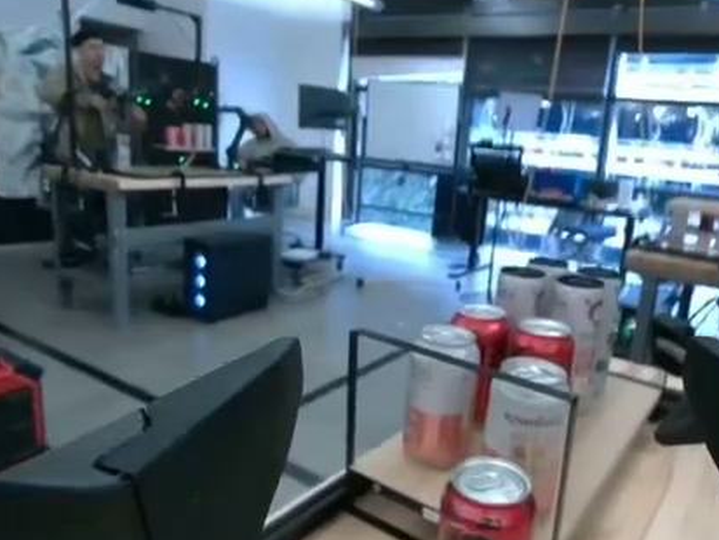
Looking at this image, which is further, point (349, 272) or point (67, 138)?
point (349, 272)

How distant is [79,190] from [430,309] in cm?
237.0

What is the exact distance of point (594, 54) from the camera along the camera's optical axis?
3.977m

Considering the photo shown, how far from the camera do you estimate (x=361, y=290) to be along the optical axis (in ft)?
13.538

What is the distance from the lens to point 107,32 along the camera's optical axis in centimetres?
377.8

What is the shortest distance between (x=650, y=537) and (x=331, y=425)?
1.979 meters

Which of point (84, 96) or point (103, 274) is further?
point (103, 274)

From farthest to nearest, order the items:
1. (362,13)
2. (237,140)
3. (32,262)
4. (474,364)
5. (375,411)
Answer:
(362,13) → (32,262) → (237,140) → (375,411) → (474,364)

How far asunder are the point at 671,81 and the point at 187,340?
3593mm

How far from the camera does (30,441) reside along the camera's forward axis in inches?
76.72

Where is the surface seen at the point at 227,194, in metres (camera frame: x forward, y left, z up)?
(3.969, 0.872, 0.513)

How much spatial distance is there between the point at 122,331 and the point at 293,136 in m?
2.078

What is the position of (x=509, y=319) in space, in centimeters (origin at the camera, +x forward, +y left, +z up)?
(58.6, -16.0, -5.3)

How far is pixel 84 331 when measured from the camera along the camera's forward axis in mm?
3233

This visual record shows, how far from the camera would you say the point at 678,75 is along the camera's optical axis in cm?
367.2

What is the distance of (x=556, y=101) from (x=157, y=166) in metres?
2.842

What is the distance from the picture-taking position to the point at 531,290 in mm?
591

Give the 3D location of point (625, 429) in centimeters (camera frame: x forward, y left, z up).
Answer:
(58.6, -29.3, -17.6)

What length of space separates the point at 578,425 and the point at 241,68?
14.004 ft

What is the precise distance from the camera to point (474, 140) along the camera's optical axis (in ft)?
14.847

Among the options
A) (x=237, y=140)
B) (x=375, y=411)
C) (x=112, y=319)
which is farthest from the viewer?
(x=237, y=140)

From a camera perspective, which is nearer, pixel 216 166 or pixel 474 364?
pixel 474 364

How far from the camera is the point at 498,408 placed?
44.6cm
